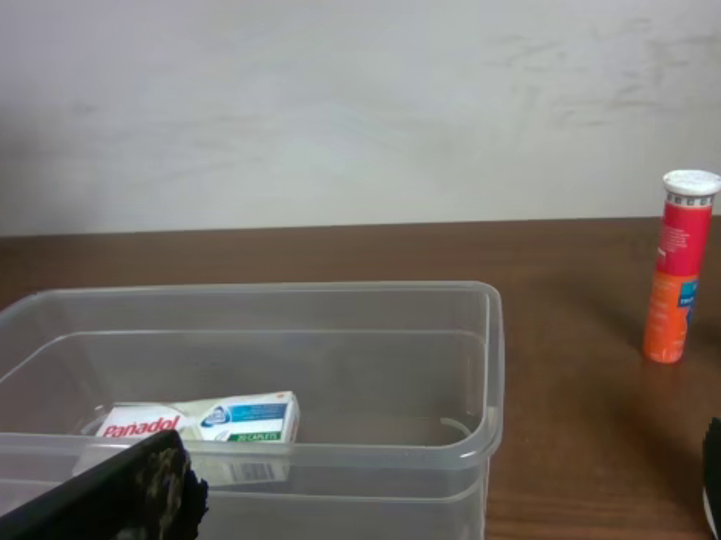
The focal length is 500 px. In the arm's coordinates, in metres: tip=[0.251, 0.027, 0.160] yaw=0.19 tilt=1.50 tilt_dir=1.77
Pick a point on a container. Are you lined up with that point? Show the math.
Container: at (384, 352)
Going straight down, the gripper lands: below the image
Offset right in the image: about -0.039 m
Offset up in the image: about 0.191 m
Image right, in the arm's axes = (cos(yaw), sin(yaw)) = (cos(0.19), sin(0.19)) = (0.982, 0.189)
Image up, in the arm's axes = (-sin(yaw), cos(yaw)) = (-0.189, 0.982)
Move = offset right * image right + offset up * image up = -0.039 * (0.982, 0.189) + 0.191 * (-0.189, 0.982) = (-0.074, 0.180) m
Target = tip + move = (0.251, 0.027) + (-0.074, 0.180) = (0.177, 0.207) m
Distance to move = sqrt((-0.074)^2 + 0.180^2) = 0.195 m
Lined up (within 0.02 m)? 0.195 >= 0.02, so no
